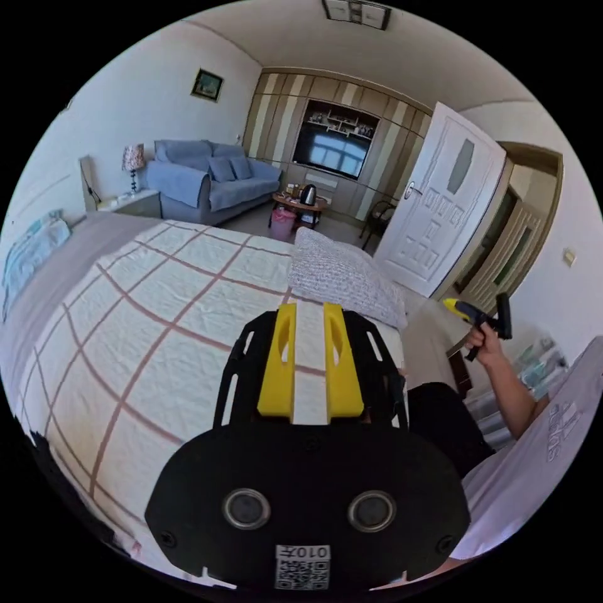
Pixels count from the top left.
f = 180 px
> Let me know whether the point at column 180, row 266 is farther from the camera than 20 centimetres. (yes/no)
yes
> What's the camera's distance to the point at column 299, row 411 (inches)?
10.5 inches
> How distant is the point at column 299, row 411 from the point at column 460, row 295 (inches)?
153.7 inches
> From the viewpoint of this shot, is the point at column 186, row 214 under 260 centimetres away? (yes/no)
yes
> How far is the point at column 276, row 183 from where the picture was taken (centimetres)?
269.3 centimetres
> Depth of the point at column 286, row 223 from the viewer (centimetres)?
181.3 centimetres
